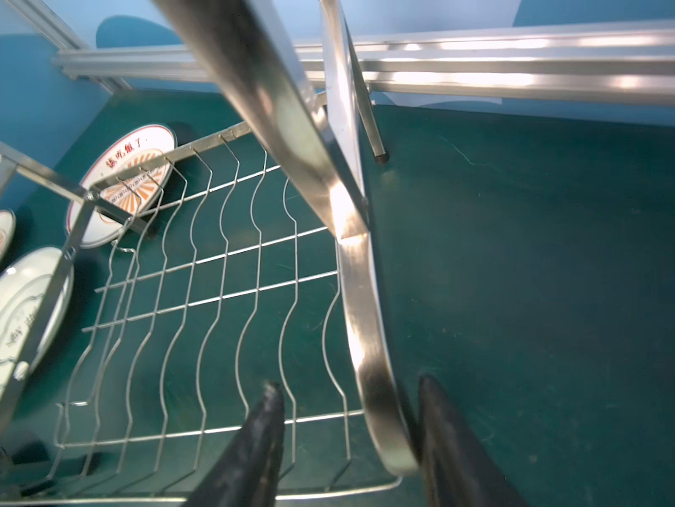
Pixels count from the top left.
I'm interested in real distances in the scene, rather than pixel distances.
The direct distance between the point at [201, 270] and the point at [606, 438] works out to 13.5 inches.
For the point at [201, 270] versus the point at [321, 149], the deeper object is the point at [201, 270].
From the point at [522, 214] to the point at [648, 489] it is 6.3 inches.
The camera sees the point at [648, 489] at a depth of 6.0 inches.
Comparing how far the point at [610, 259] and the point at [606, 438] are from the camera, the farther is the point at [610, 259].
In camera coordinates, the point at [469, 161] has a depth of 10.0 inches.
